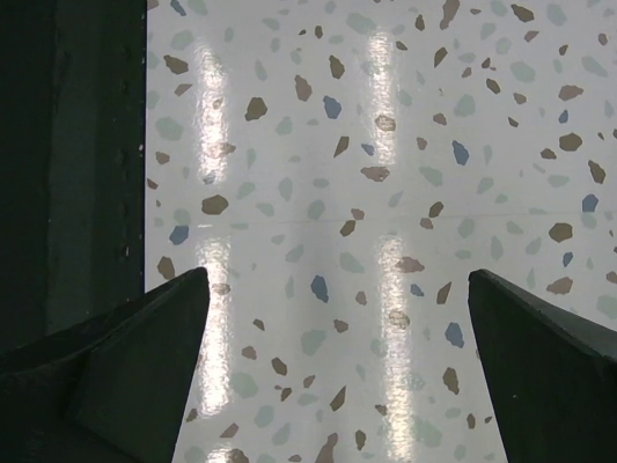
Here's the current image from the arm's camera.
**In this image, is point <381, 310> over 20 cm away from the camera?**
Yes

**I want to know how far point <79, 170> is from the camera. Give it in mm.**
332 mm or so.

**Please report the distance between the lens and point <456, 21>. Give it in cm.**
That's 34.8 cm.

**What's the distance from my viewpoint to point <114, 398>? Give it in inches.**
Point <114, 398> sits about 3.6 in away.

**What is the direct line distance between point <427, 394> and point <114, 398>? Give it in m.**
That's roughly 0.271 m.

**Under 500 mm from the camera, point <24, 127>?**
Yes

